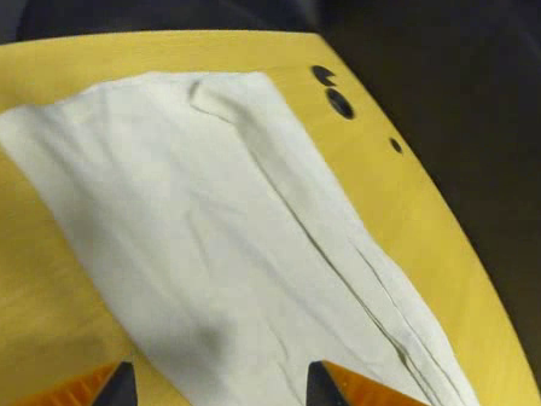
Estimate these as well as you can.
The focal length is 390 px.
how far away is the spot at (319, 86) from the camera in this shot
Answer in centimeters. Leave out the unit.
50.6
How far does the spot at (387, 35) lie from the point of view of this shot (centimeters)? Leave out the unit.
52.9
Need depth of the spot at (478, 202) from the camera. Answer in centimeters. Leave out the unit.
56.8
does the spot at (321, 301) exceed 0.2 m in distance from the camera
yep
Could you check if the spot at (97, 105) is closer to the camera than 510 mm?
yep
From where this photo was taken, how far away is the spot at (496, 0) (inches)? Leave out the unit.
14.5
